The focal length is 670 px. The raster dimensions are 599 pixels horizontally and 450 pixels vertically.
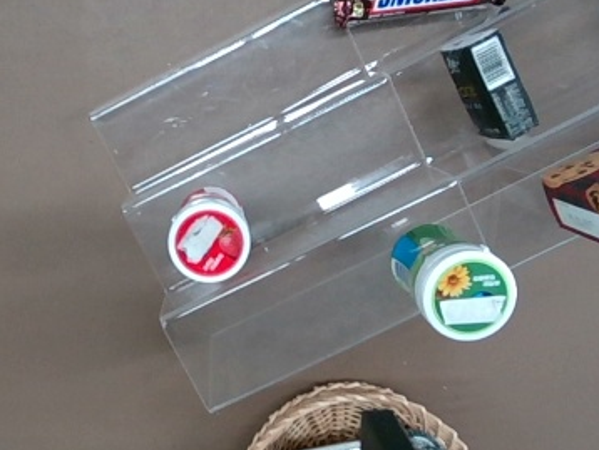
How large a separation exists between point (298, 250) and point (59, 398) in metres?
0.28

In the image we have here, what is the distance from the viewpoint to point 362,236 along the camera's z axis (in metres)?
0.57

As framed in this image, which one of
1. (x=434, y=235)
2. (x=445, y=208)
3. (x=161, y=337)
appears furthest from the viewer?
(x=161, y=337)

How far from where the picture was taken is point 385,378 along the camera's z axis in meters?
0.64

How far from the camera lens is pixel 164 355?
611mm

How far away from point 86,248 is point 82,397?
14.3 centimetres

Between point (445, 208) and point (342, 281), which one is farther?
point (342, 281)

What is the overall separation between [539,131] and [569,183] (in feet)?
0.31

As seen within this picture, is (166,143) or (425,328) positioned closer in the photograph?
(166,143)

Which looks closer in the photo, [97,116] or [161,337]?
[97,116]

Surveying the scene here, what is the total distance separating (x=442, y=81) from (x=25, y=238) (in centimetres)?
38.6

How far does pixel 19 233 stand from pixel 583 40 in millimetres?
508

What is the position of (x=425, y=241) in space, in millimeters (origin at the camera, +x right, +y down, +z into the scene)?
(71, 9, 391)

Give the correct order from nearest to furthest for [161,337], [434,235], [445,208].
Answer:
1. [434,235]
2. [445,208]
3. [161,337]

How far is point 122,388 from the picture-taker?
611 mm

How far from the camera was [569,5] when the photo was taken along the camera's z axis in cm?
56.8

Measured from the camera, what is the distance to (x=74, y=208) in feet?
1.86

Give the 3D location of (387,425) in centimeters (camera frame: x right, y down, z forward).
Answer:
(1.7, 3.9, 13.5)

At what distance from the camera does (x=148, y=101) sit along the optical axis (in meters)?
0.55

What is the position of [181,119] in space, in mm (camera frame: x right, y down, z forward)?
(-100, -90, 557)

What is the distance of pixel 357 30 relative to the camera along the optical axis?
55.6 centimetres

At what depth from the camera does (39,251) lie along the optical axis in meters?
0.57

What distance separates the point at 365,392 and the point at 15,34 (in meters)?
0.44
